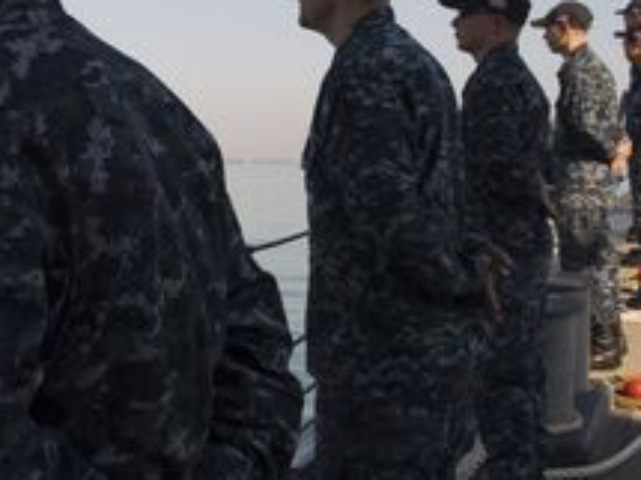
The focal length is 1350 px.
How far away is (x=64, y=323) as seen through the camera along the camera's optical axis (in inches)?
57.9

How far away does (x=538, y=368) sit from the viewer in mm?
5178

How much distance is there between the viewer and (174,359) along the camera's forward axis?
61.9 inches

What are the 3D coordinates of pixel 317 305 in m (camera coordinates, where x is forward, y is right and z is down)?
(3.51, -0.01, 0.17)

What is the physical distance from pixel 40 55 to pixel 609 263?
7.44 m

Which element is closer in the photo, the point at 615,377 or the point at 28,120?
the point at 28,120

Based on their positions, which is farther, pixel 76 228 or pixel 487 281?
pixel 487 281

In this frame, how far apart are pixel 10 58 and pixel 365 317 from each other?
206cm

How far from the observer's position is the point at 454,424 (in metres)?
3.51

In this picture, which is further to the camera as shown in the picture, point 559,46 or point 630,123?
point 630,123

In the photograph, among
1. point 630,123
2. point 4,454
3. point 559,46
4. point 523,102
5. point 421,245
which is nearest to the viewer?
point 4,454

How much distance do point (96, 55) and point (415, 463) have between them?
2065 mm

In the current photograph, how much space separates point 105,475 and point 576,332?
5098 millimetres

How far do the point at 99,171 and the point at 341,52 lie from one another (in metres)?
2.03

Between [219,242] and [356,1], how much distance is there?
194 cm

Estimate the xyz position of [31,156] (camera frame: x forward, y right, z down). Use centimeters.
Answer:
(138, -30, -9)

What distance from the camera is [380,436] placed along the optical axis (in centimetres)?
338

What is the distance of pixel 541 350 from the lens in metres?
5.66

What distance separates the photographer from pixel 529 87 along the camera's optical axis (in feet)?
16.6

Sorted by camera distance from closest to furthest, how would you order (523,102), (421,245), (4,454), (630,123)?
1. (4,454)
2. (421,245)
3. (523,102)
4. (630,123)

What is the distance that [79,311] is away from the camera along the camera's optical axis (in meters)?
1.47

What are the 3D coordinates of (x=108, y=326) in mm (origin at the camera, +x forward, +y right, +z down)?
(1488, -234, 96)

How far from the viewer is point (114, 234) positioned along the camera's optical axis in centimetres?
146
